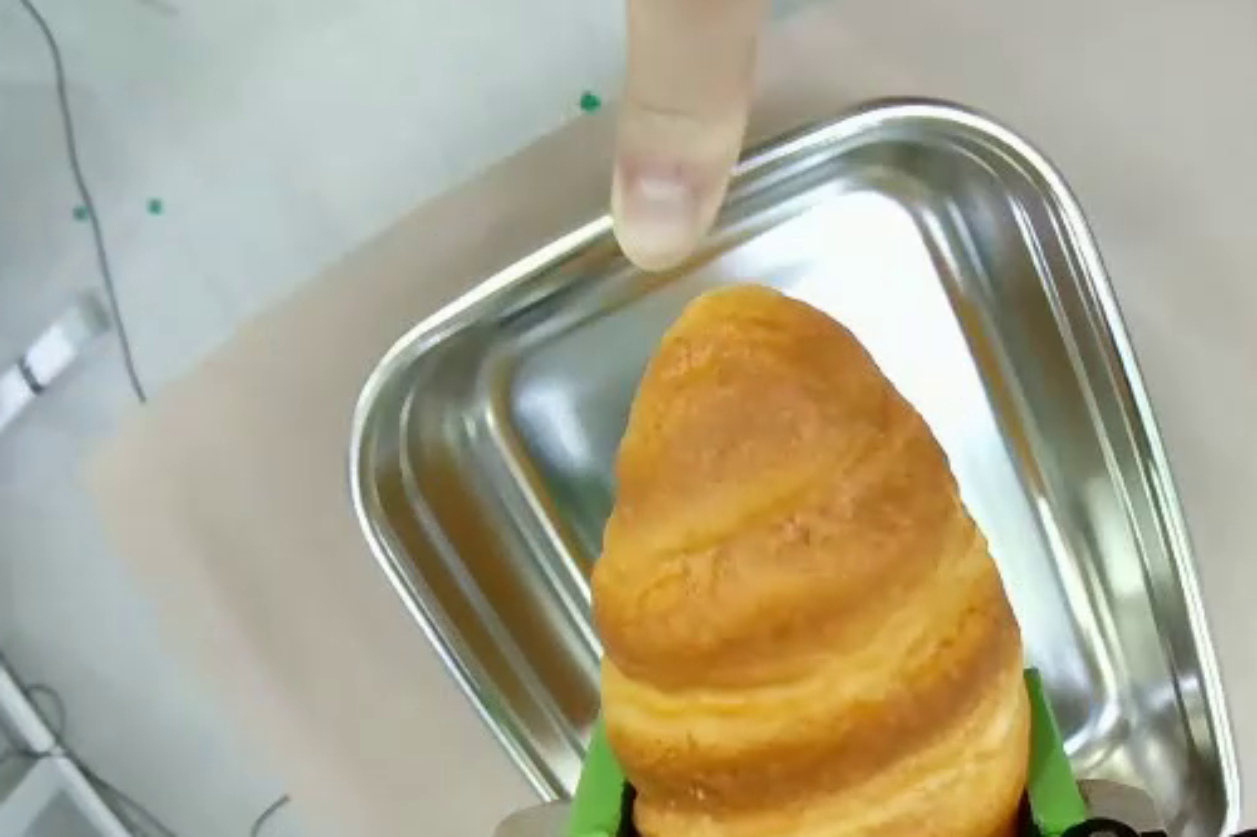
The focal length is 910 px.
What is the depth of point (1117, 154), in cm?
18.1
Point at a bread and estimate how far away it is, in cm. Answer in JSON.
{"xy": [810, 654], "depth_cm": 10.3}
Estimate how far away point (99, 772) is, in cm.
127.1
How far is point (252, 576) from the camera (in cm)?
20.5
